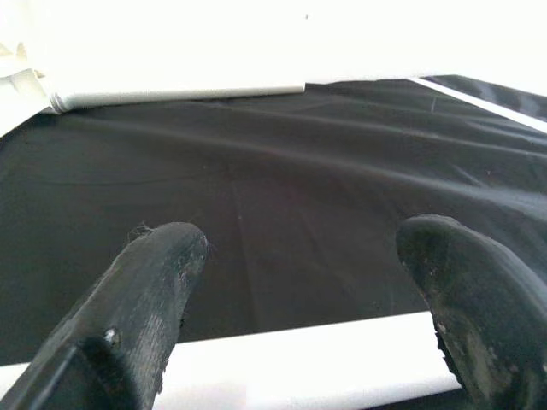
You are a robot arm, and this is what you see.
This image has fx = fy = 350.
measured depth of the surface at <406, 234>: 3.9 inches
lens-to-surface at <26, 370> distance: 2.2 inches
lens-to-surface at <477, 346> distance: 2.7 inches
